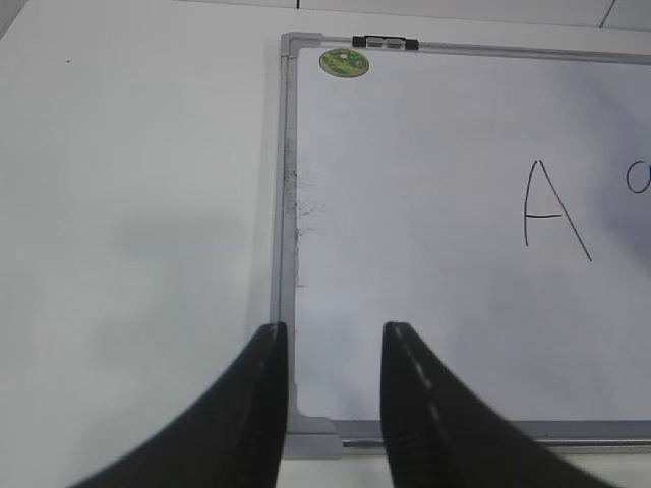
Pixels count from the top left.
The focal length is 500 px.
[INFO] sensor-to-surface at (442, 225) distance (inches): 16.5
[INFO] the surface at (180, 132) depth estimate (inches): 18.5
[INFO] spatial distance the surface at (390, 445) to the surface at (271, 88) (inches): 18.2
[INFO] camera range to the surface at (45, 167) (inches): 16.9
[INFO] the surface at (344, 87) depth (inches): 20.7
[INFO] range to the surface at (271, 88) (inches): 20.5
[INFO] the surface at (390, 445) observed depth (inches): 4.2
